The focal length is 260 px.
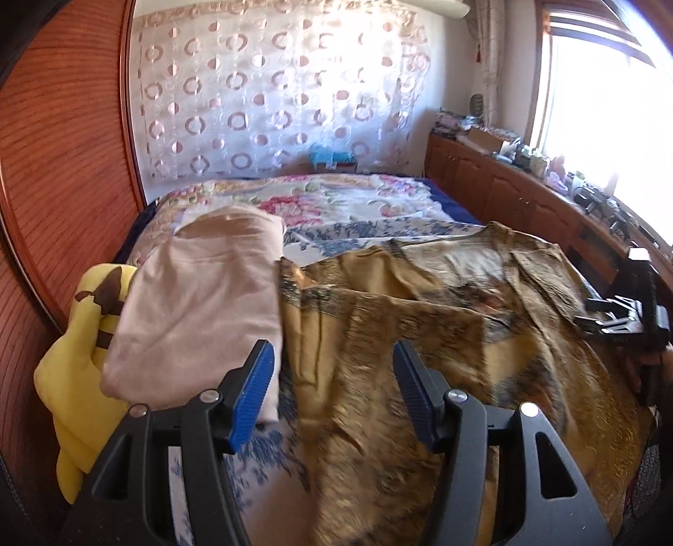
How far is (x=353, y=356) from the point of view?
211mm

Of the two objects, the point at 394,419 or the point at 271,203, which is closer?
the point at 394,419

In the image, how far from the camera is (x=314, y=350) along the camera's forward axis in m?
0.204

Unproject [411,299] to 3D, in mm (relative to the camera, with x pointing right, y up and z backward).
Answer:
(81, -21, -266)

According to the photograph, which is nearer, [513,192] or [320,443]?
[320,443]

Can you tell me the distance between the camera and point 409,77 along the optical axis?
1.530m

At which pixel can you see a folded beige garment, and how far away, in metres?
[197, 303], 0.212 metres

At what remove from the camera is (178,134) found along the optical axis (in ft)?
4.693

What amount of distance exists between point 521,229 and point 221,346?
1668mm

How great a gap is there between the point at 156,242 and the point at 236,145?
50.00 inches

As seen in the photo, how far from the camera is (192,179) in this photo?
1691 mm

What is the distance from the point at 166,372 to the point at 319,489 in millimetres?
138

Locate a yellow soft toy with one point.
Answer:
(80,357)

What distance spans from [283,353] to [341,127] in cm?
197.9

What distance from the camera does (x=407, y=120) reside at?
5.850 ft

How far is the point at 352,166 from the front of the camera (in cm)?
174.7

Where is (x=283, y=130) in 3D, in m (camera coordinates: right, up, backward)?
(-0.374, 1.101, -1.666)

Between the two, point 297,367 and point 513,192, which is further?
point 513,192

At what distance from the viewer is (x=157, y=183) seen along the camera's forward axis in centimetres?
160.5
